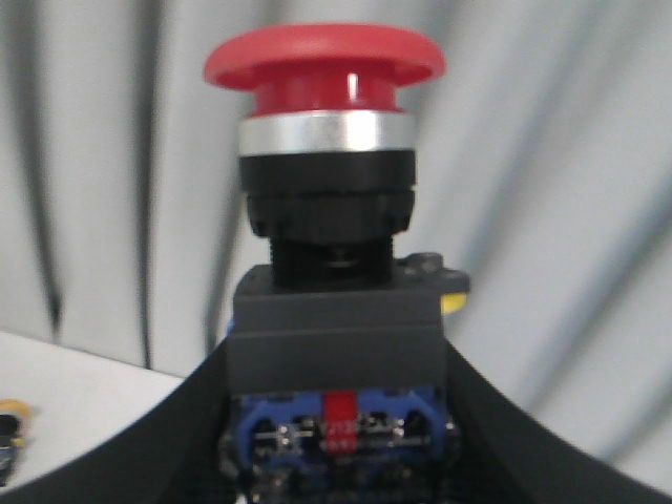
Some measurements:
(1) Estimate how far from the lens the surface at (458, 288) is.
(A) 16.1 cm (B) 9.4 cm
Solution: B
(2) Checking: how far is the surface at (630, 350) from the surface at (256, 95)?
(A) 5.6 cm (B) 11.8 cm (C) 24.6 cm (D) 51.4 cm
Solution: D
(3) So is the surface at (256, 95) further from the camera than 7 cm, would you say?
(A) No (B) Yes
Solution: B
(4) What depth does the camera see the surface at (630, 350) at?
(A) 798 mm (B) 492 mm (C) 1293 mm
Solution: B
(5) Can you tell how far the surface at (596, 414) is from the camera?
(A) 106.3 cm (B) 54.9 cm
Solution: B
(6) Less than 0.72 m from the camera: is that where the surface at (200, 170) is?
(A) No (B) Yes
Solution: B
